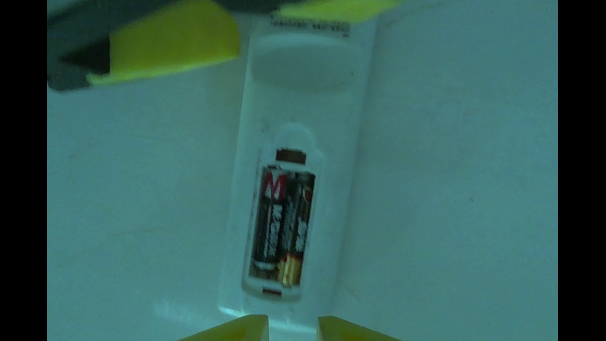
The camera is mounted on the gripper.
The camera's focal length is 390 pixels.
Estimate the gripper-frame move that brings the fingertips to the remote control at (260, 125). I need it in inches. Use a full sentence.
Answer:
From the current fingertip position, the remote control at (260, 125) is reached by moving 0.5 inches to the left, 1.1 inches up and 3.2 inches forward.
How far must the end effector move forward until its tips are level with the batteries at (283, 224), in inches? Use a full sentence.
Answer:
The approach-axis offset between the TCP and the batteries at (283, 224) is 2.6 inches.
